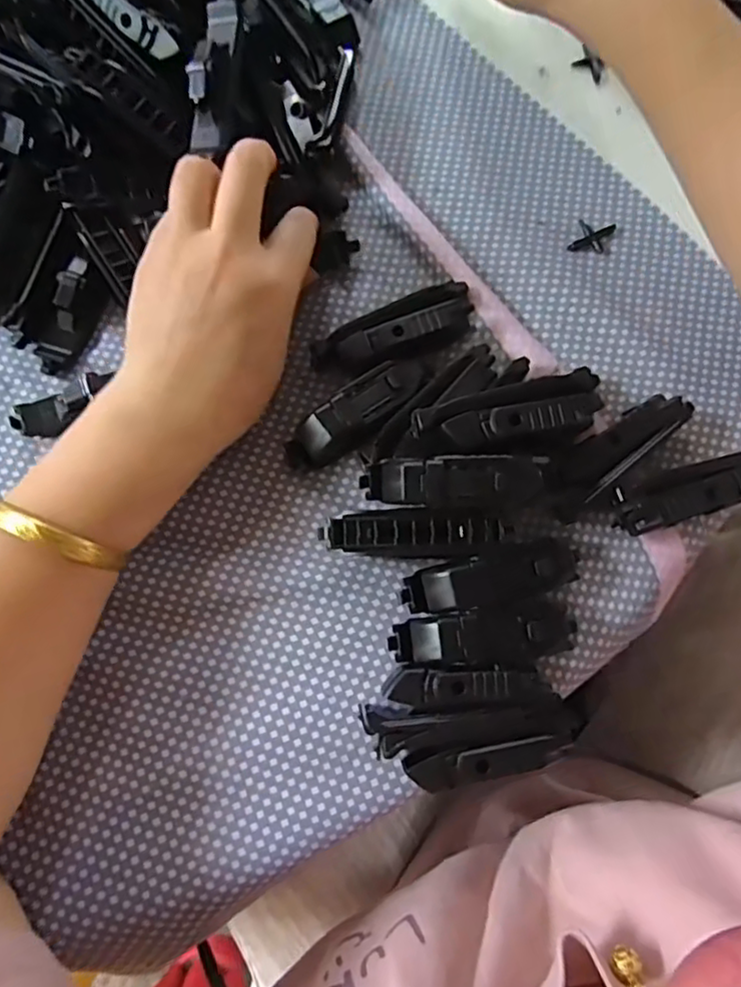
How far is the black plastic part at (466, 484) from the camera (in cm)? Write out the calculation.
Edge pixels: (359, 481), (548, 481)
True size ≈ 7.7 cm
Size in the image = 548 − 359 = 189 px
Focal length ≈ 620 px
Depth = focal length × true size / size in the image = 620 × 7.7 / 189 = 25.3 cm
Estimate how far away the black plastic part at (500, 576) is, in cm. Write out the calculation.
Edge pixels: (402, 603), (576, 555)
True size ≈ 7.8 cm
Size in the image = √((576 − 402)² + (603 − 555)²) = 180 px
Depth = focal length × true size / size in the image = 620 × 7.8 / 180 = 26.9 cm
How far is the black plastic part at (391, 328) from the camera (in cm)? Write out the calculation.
Edge pixels: (311, 359), (472, 305)
True size ≈ 8.0 cm
Size in the image = √((472 − 311)² + (359 − 305)²) = 170 px
Depth = focal length × true size / size in the image = 620 × 8.0 / 170 = 29.2 cm
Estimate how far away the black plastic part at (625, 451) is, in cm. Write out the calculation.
Edge pixels: (556, 515), (680, 397)
True size ≈ 7.7 cm
Size in the image = √((680 − 556)² + (515 − 397)²) = 171 px
Depth = focal length × true size / size in the image = 620 × 7.7 / 171 = 27.9 cm
